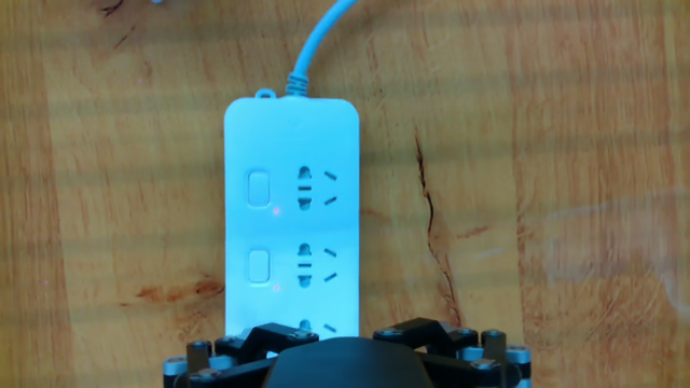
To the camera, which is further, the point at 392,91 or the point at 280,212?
the point at 392,91

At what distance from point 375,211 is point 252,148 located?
0.279 ft

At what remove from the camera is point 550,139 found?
1.000 ft

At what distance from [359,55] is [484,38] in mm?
78

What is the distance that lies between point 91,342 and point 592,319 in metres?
0.311

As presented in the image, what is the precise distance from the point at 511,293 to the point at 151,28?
0.271 m

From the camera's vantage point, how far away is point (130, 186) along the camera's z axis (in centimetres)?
29.0

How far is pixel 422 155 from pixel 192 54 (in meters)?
0.150

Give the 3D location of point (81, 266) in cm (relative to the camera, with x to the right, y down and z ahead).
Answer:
(-15.9, 3.9, 29.0)

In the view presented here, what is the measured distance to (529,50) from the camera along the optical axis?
30.1 centimetres

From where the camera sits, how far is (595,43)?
0.304 meters

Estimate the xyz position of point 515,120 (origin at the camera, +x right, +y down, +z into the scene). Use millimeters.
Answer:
(103, -50, 303)

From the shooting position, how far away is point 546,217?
30.7 cm

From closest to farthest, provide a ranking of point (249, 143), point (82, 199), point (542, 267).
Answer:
1. point (249, 143)
2. point (82, 199)
3. point (542, 267)

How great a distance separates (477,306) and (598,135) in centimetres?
13.2

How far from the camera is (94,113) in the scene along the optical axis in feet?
0.940

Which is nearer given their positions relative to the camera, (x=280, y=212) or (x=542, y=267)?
(x=280, y=212)

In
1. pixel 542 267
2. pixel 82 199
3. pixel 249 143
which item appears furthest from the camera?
pixel 542 267

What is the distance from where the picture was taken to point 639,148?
1.013 ft

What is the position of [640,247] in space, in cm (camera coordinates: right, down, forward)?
(18.6, 3.0, 31.2)

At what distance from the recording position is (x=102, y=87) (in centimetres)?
28.6

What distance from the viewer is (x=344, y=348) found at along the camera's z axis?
0.443 feet

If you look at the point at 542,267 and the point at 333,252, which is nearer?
the point at 333,252
